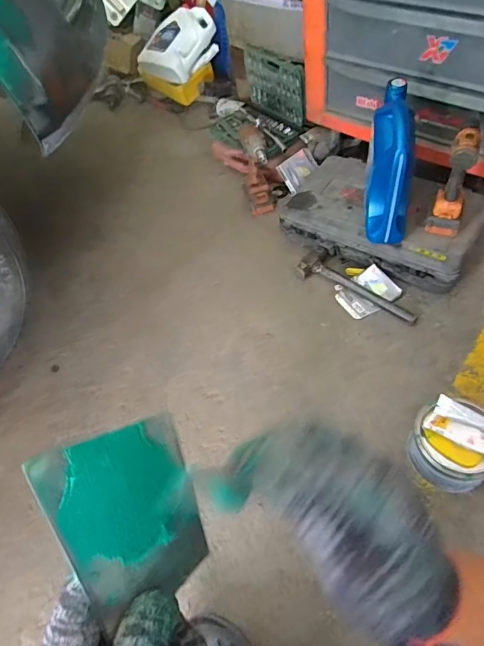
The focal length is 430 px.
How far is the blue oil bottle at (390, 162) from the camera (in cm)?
103.8
